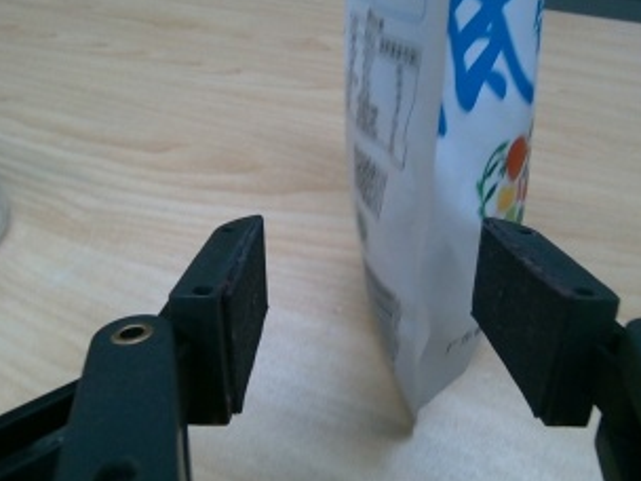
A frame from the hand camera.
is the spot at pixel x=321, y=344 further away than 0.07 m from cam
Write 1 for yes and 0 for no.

1

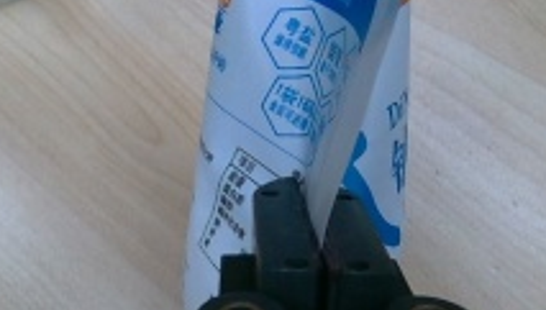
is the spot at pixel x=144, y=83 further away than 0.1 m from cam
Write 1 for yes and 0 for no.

1

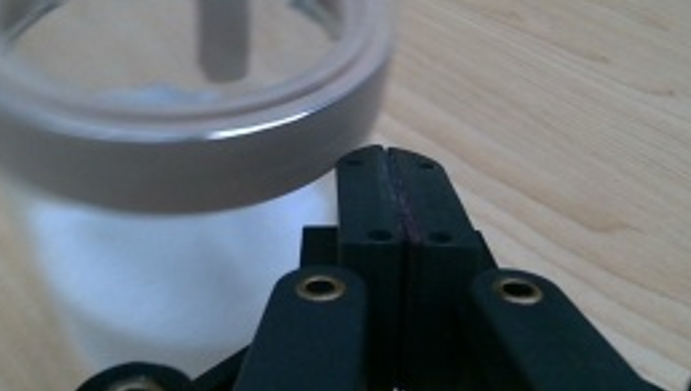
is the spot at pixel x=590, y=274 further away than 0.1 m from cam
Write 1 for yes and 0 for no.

1

